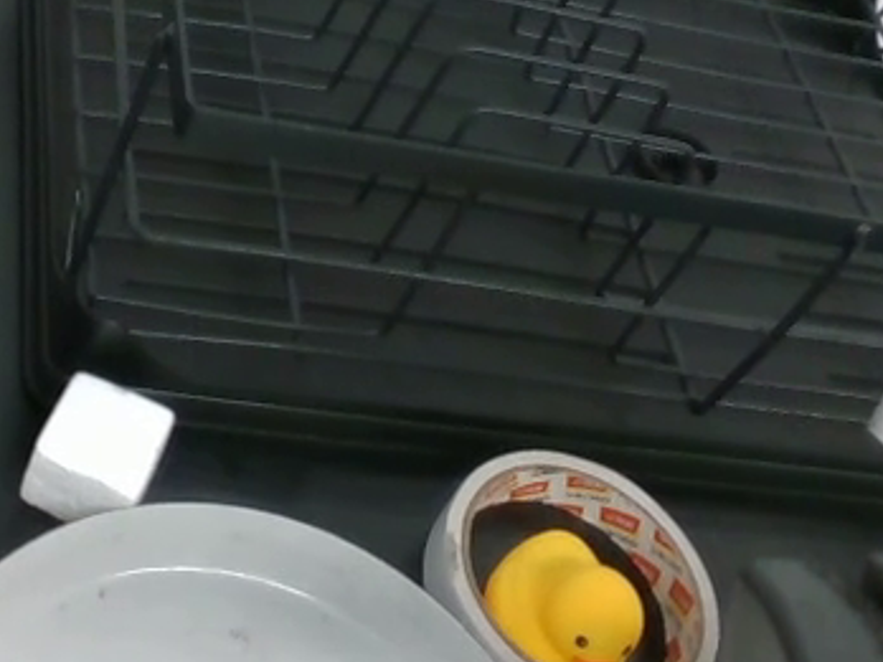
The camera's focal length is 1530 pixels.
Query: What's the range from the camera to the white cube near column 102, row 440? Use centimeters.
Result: roughly 45 centimeters
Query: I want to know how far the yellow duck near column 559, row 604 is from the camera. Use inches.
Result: roughly 19 inches
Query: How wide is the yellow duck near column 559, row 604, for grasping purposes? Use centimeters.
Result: roughly 5 centimeters
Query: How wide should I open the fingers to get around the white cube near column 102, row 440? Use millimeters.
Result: roughly 33 millimeters
